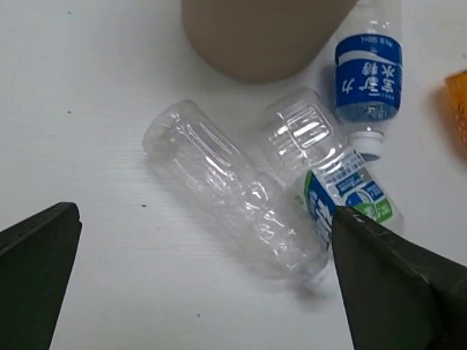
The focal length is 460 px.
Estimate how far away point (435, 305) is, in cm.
7.6
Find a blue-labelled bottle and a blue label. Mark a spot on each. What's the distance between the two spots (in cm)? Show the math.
Blue-labelled bottle: pixel (368, 38), depth ≈ 42.3 cm
Blue label: pixel (370, 72), depth ≈ 41.4 cm
Offset in the image plane ≈ 3.3 cm
Depth offset = 42.3 − 41.4 = 0.9 cm
Distance = √(offset in the image plane² + depth offset²) = √(3.3² + 0.9²) = 3.4 cm
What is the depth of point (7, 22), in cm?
46.4
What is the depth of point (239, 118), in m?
0.456
